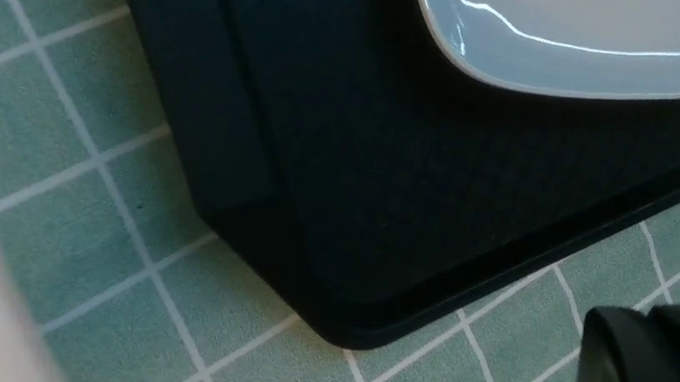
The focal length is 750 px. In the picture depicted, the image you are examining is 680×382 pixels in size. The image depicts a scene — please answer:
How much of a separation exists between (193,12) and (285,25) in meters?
0.037

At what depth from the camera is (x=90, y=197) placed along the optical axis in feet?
0.773

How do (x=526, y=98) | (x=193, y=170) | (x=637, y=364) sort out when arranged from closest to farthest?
(x=637, y=364)
(x=193, y=170)
(x=526, y=98)

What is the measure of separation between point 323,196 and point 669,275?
17.0 cm

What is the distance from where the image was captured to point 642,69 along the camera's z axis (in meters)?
0.306

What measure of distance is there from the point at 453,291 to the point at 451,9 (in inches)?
4.10

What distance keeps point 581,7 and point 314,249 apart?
0.482ft

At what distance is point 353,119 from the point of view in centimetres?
26.0

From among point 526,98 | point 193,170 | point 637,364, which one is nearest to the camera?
point 637,364

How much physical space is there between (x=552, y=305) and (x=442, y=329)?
0.051 m

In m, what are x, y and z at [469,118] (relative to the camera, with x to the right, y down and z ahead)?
(0.048, -0.027, 0.279)

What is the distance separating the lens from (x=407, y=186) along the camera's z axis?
27.0cm

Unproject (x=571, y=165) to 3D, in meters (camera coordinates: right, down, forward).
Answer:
(0.092, -0.010, 0.297)

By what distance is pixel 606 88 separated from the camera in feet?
0.981

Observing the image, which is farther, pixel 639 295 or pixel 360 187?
pixel 639 295

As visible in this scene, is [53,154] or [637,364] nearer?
[637,364]

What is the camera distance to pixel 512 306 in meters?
0.298

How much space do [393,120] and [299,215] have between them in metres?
0.049

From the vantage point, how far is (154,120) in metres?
0.243

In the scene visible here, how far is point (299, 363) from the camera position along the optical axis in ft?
0.868

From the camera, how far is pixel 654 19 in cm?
31.1

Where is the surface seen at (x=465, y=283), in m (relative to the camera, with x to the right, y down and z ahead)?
(0.047, 0.034, 0.281)
